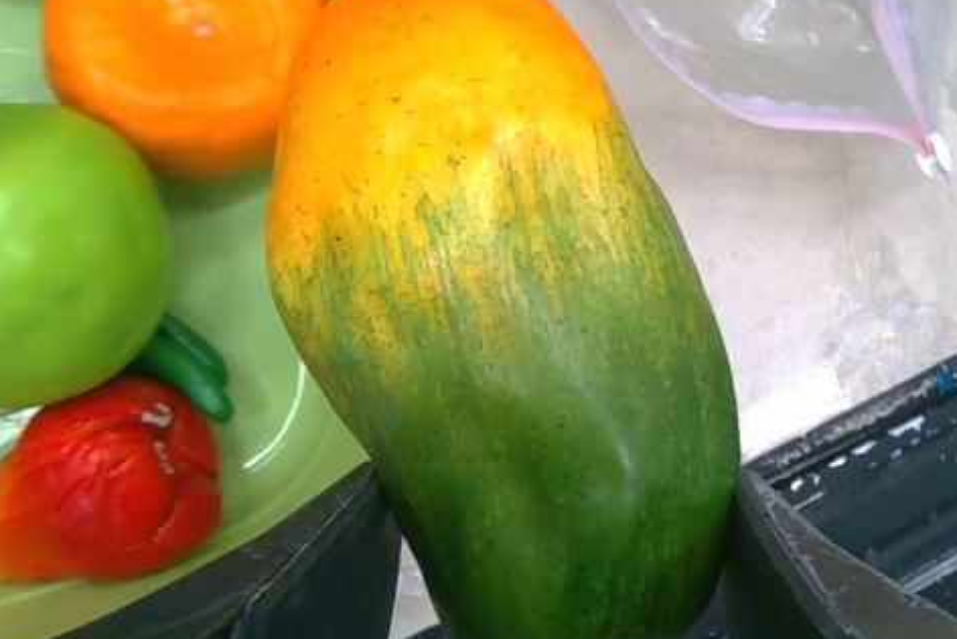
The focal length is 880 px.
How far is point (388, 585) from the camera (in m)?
0.131
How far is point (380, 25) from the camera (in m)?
0.120
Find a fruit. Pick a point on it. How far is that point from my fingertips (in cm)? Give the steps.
Where the fingertips would meet: at (563, 482), depth ≈ 14.8 cm
Fruit: at (491, 301), depth ≈ 11.1 cm
Forward = object depth − fingertip depth = 11.1 − 14.8 = -3.7 cm
Right of the fingertips ≈ -0.7 cm
Down from the fingertips ≈ -2.9 cm
Straight-line distance = √(forward² + right² + down²) = √((-3.7)² + (-0.7)² + (-2.9)²) = 4.8 cm
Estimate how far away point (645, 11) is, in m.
0.349
